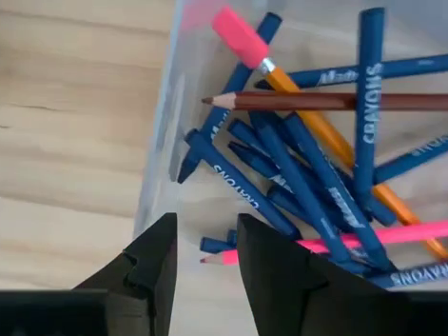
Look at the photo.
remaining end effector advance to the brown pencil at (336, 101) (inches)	1.3
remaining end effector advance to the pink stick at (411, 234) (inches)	1.2
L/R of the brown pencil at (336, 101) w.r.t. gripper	right
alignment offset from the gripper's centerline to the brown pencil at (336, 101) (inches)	right by 2.1 / up by 1.5
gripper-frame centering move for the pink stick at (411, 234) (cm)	right by 10.0 / down by 2.4
